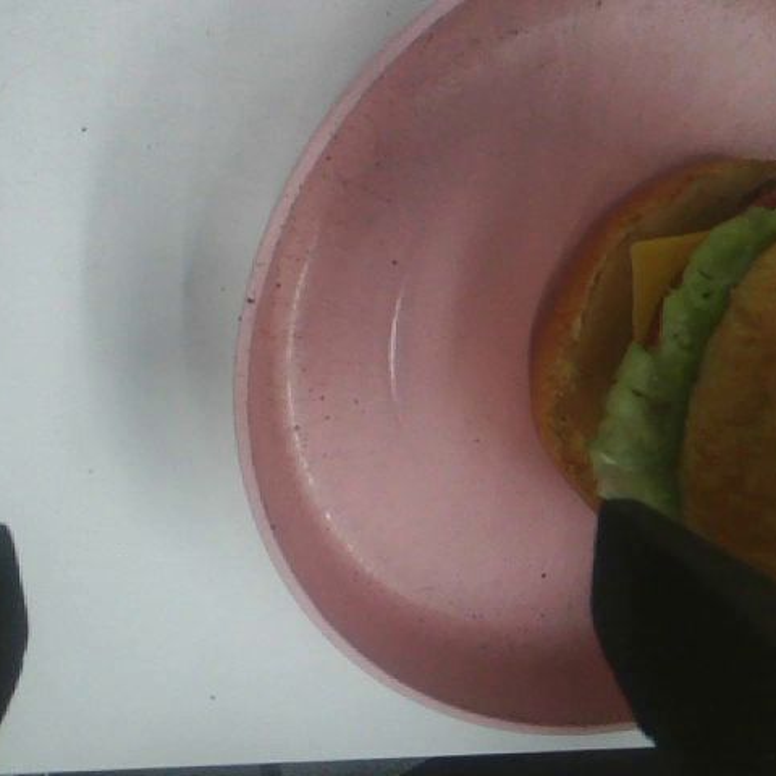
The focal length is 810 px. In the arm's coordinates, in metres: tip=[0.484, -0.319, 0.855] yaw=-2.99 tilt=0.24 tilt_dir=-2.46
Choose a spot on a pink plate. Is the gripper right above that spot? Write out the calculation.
Pink plate: at (427, 534)
Going straight down, the gripper lands at: (228, 419)
Gap right in the image ≈ 0.054 m
Gap up in the image ≈ -0.039 m
Image right, in the arm's axes = (cos(yaw), sin(yaw)) = (cos(-2.99), sin(-2.99)) = (-0.989, -0.151)
Image up, in the arm's axes = (-sin(yaw), cos(yaw)) = (0.151, -0.989)
Move = gap right * image right + gap up * image up = 0.054 * (-0.989, -0.151) + (-0.039) * (0.151, -0.989) = (-0.059, 0.030) m
Goal = tip + move = (0.484, -0.319) + (-0.059, 0.030) = (0.425, -0.289) m
Length of the move = sqrt((-0.059)^2 + 0.030^2) = 0.066 m
Lined up (within 0.02 m)? 0.066 >= 0.02, so no
